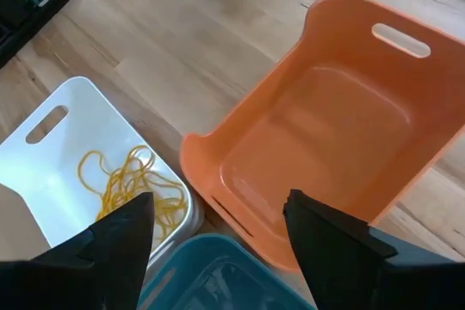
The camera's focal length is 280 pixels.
Input: Dragging the orange basket at pixel column 350, row 119 to the left in the image: away from the centre or toward the centre?
Output: Toward the centre
Input: After spinning the image a full circle, would the orange basket at pixel column 350, row 119 lie left or right of centre?
Output: Right
